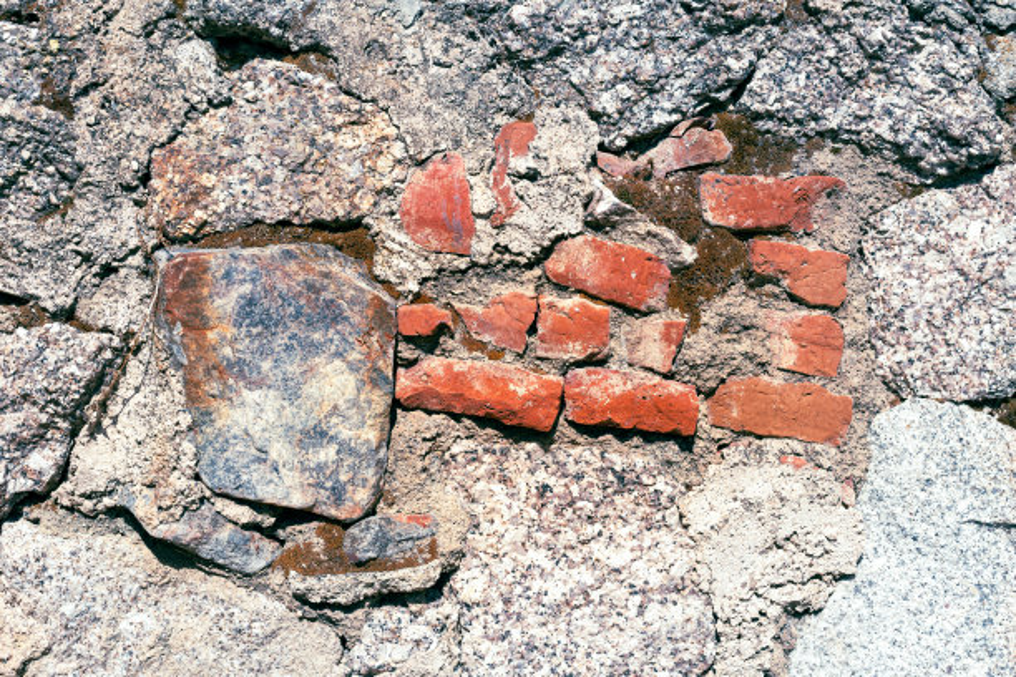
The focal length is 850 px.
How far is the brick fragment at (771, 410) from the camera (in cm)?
131.7
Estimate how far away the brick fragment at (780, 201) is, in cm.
128.9
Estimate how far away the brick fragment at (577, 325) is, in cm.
128.6
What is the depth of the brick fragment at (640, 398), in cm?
129.3
